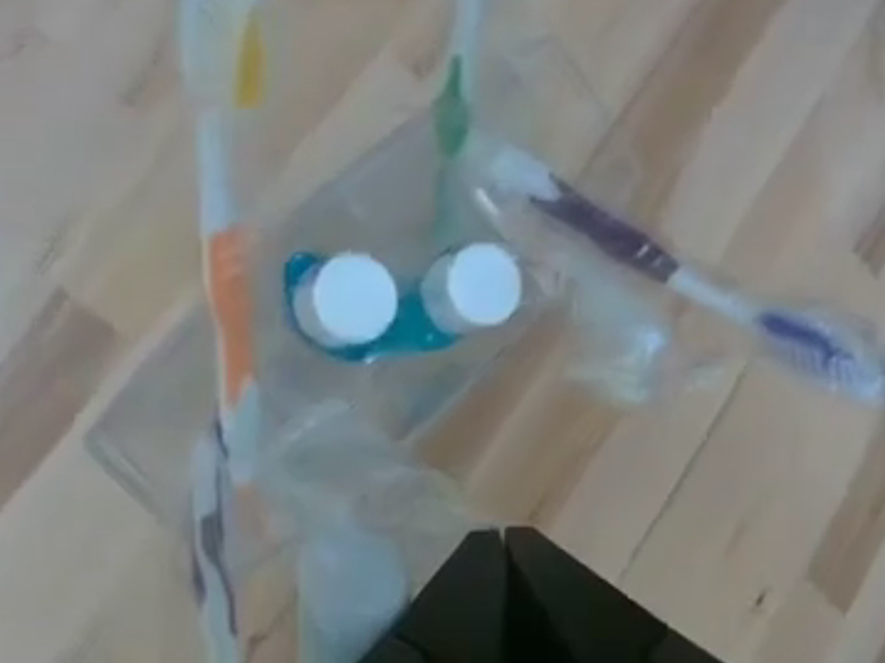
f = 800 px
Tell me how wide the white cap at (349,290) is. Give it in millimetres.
25 millimetres wide.
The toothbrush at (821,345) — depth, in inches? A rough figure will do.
Looks like 7 inches.
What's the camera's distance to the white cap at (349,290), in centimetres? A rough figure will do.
It's 20 centimetres away.
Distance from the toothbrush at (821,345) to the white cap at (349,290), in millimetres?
Best guess: 115 millimetres.
